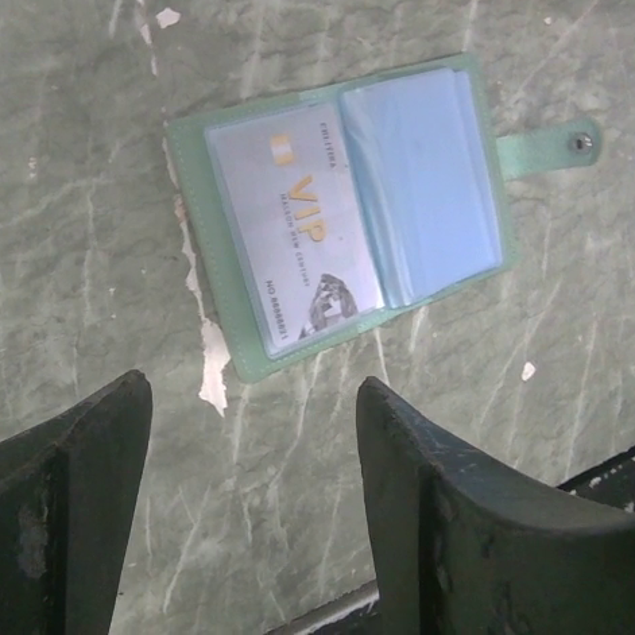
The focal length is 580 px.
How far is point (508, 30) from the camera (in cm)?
28.6
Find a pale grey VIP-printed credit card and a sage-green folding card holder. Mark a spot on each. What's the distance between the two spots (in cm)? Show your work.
Pale grey VIP-printed credit card: at (279, 155), depth ≈ 22.8 cm
Sage-green folding card holder: at (386, 159), depth ≈ 24.4 cm
Gap in the image plane ≈ 4.5 cm
Depth gap = 24.4 - 22.8 = 1.6 cm
Distance = √(gap in the image plane² + depth gap²) = √(4.5² + 1.6²) = 4.8 cm
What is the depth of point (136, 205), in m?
0.214
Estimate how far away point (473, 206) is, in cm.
27.1
